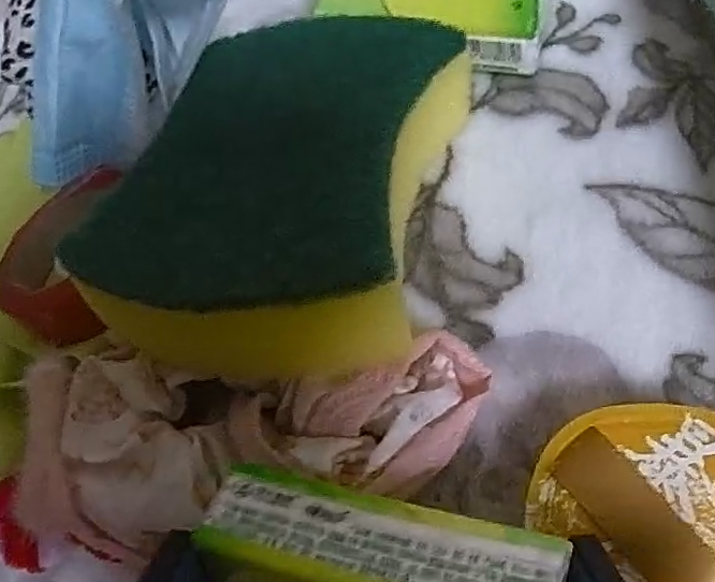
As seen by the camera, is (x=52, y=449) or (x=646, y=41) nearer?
(x=52, y=449)

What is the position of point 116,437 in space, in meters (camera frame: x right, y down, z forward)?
(-0.054, 0.032, 0.137)

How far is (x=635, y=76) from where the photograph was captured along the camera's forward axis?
0.169m

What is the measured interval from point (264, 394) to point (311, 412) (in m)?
0.013

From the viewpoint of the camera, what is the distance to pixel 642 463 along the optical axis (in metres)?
0.119

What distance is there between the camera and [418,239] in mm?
169

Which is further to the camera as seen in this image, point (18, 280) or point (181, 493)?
point (18, 280)

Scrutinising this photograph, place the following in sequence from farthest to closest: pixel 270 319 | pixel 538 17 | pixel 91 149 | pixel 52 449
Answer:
pixel 91 149, pixel 538 17, pixel 52 449, pixel 270 319

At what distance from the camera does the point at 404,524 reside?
0.104m

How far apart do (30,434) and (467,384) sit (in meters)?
0.100

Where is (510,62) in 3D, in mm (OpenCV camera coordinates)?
(41, -64, 171)

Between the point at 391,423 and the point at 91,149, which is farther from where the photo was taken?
the point at 91,149

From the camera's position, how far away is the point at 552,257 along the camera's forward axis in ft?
0.516

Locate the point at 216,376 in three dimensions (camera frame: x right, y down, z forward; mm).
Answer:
(-31, 18, 140)

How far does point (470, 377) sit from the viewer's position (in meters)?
0.133

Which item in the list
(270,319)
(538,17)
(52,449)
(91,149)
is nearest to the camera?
(270,319)

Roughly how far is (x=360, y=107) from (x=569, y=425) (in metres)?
0.080

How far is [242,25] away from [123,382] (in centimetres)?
13.8

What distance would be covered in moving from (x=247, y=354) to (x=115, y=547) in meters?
0.060

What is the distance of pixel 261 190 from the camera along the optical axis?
0.128 m

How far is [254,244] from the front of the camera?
120 millimetres

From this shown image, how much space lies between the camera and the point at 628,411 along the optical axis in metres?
0.125

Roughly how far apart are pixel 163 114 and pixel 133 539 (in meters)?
0.108
